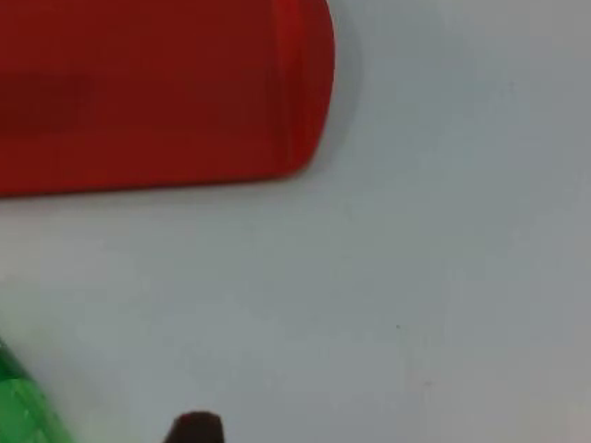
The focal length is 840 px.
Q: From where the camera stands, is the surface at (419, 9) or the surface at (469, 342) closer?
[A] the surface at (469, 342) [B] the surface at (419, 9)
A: A
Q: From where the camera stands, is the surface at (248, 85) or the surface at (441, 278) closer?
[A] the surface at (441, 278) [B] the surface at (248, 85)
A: A
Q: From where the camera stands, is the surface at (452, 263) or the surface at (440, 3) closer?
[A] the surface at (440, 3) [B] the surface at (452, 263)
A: B
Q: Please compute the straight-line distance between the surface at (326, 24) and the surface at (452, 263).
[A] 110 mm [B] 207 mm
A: B
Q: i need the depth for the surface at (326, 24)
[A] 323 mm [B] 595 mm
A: B
